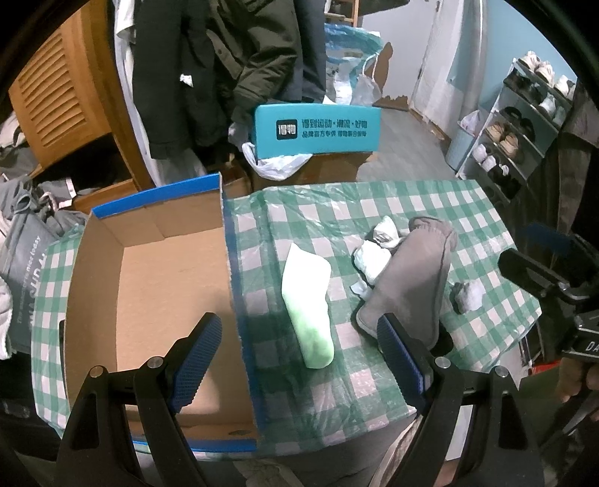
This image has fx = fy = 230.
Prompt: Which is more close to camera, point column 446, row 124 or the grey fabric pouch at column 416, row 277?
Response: grey fabric pouch at column 416, row 277

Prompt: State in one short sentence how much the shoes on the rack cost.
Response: The photo doesn't show what the shoes cost, so I can't tell.

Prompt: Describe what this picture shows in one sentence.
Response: A pair of black gripper jaws is in front of a table with a green and white checked cover, holding an open cardboard box, a pale green and white cloth item, a grey soft item and some small crumpled white items, with hanging clothes and a shoe rack behind.

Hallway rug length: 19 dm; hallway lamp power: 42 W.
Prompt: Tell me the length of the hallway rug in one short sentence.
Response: The hallway rug is 19 dm long.

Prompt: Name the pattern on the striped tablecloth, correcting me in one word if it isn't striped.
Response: Checked

